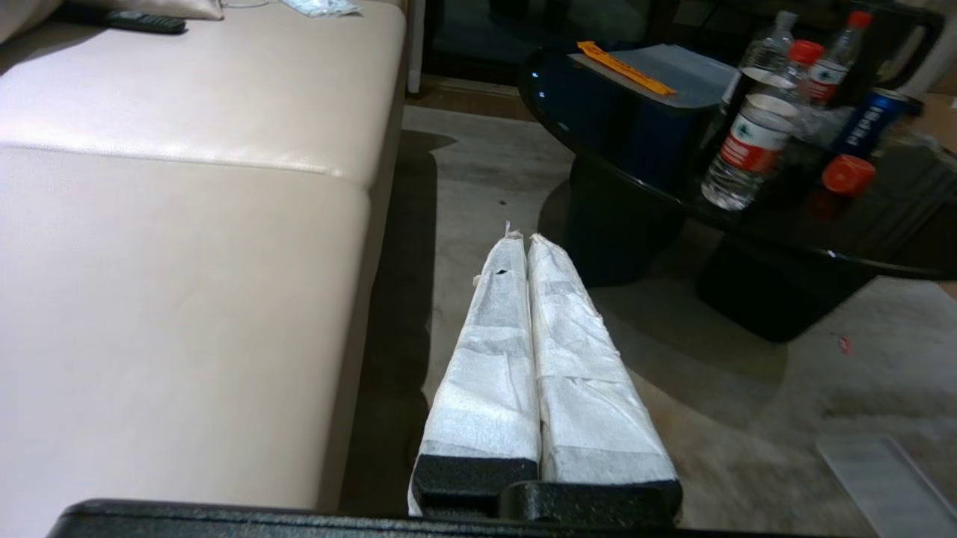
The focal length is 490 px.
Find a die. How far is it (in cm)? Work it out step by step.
Position in the image: (848, 173)
Edges: (832, 161), (863, 189)
Size in the image = sqrt((863 - 832)**2 + (189 - 161)**2) = 42 px
Actual size ~ 6.4 cm
Depth = focal length * actual size / size in the image = 490 * 6.4 / 42 = 74.7 cm
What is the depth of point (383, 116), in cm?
75.1
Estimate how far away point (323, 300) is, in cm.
43.0
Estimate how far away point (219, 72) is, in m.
0.750
